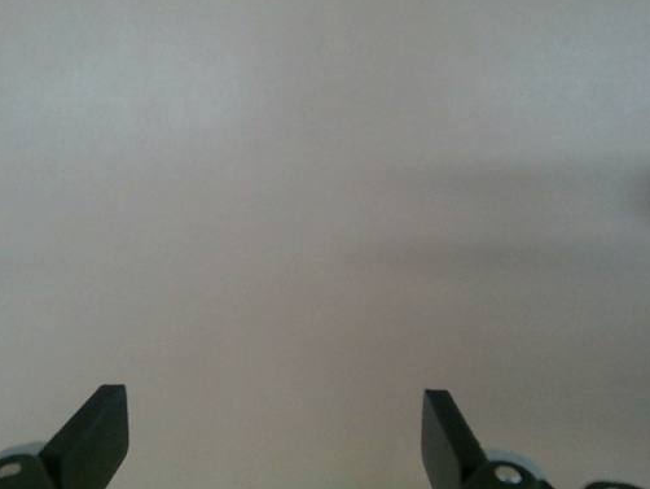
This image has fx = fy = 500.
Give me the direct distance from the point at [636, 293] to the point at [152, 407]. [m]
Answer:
0.648 m
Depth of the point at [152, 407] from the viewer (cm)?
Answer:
66.8 cm
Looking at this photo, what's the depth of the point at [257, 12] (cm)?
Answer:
56.2 cm
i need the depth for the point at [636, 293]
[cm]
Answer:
65.4 cm
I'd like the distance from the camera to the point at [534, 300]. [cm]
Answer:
65.1 cm
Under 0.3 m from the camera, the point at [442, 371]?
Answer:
no
